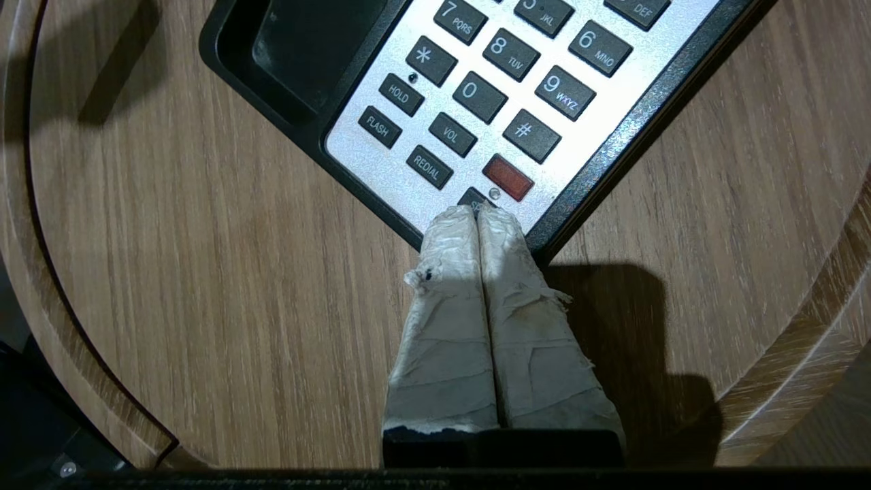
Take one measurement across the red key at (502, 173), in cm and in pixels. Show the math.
Real size ≈ 1.4 cm
Opposite edges: (488, 162), (526, 192)
Size in the image = √((526 − 488)² + (192 − 162)²) = 48 px
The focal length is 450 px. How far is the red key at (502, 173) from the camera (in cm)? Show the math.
Depth = focal length × real size ÷ size in the image = 450 × 1.4 ÷ 48 = 13.1 cm
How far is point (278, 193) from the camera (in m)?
0.18
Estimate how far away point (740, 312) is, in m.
0.14
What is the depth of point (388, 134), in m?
0.14
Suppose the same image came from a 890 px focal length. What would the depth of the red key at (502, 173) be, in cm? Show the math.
Depth = focal length × real size ÷ size in the image = 890 × 1.4 ÷ 48 = 26.0 cm
